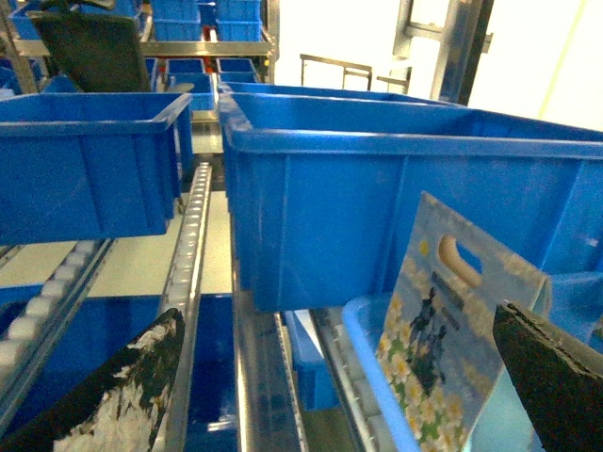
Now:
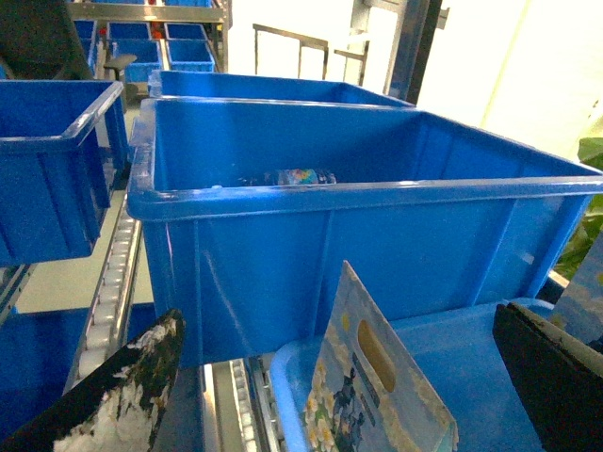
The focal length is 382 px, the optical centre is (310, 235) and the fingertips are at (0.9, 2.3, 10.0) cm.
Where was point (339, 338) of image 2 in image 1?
[417, 266]
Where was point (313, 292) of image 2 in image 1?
[384, 245]
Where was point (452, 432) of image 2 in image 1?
[546, 292]
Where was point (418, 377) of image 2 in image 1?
[508, 255]
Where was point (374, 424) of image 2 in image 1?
[458, 327]
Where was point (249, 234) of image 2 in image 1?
[331, 173]
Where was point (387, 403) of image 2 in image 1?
[472, 300]
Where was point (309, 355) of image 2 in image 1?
[377, 309]
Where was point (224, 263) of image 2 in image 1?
[309, 200]
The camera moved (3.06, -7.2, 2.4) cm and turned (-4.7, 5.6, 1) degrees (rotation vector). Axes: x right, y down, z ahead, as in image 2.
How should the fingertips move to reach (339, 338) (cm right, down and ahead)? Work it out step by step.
In image 1: (417, 266)
Lens distortion: small
With the camera's turn undone = (417, 266) rotated by (4.7, -5.6, -1) degrees = (378, 233)
Disparity in y = 233 - 338 = -105 px
Pixels from centre = 233 - 235 = -2 px
Depth = (focal length × move down - pixels from centre × move ahead) / disparity = (382 × (-7.2) - (-2) × 2.4) / (-105) = (-2750.4 - (-4.8)) / (-105) = -2745.6 / (-105) = 26.1 cm
Right of the camera = (x - centre x) × depth / focal length = (339 - 310) × 26.1 / 382 = 2.0 cm
Down from the camera = (y - centre y) × depth / focal length = (338 - 235) × 26.1 / 382 = 7.0 cm
From the fingertips = (right, down, depth) - fingertips = (2.0, 7.0, 26.1) - (0.9, 2.3, 10.0) = (1.1, 4.7, 16.1) cm
Is that point where the fingertips would close? no
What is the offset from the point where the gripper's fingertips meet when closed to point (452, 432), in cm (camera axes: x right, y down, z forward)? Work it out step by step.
In image 1: (546, 292)
Lens distortion: small
With the camera's turn undone = (546, 292) rotated by (4.7, -5.6, -1) degrees = (496, 255)
Disparity in y = 255 - 432 = -177 px
Pixels from centre = 255 - 235 = 20 px
Depth = (focal length × move down - pixels from centre × move ahead) / disparity = (382 × (-7.2) - 20 × 2.4) / (-177) = (-2750.4 - 48) / (-177) = -2798.4 / (-177) = 15.8 cm
Right of the camera ≈ 5.9 cm
Down from the camera ≈ 8.3 cm
From the fingertips = (right, down, depth) - fingertips = (5.9, 8.3, 15.8) - (0.9, 2.3, 10.0) = (5.0, 6.0, 5.8) cm
Is that point where the fingertips would close? no
